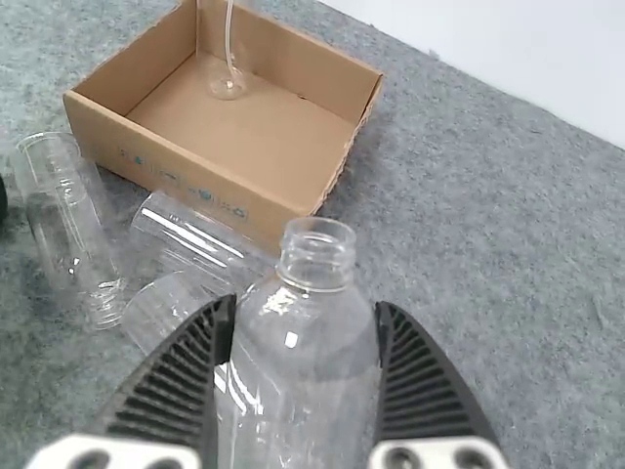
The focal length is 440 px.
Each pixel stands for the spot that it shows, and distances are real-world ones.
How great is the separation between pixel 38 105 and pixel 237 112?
14.1 cm

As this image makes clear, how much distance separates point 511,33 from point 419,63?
0.292 ft

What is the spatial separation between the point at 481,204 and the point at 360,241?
114 millimetres

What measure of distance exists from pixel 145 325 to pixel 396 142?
0.24 m

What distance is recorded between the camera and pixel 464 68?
460 millimetres

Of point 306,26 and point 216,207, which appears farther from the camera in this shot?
point 306,26

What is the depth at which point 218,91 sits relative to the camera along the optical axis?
358 mm

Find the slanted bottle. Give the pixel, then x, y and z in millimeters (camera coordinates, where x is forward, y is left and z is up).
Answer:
(67,230), at (264, 152, 3)

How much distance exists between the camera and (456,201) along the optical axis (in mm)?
346

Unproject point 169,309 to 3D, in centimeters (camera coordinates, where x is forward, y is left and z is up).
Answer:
(25.3, 8.7, -4.2)

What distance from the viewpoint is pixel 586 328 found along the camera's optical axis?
0.31m

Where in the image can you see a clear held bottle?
(315, 259)

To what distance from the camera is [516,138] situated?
1.363 feet

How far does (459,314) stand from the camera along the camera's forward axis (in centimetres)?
29.2

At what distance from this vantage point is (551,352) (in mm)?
293

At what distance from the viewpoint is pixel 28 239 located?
25.7 centimetres

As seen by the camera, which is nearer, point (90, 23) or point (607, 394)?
point (607, 394)

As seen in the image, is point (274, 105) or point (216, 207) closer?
point (216, 207)

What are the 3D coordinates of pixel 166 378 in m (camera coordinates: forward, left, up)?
(0.095, 0.033, -0.031)
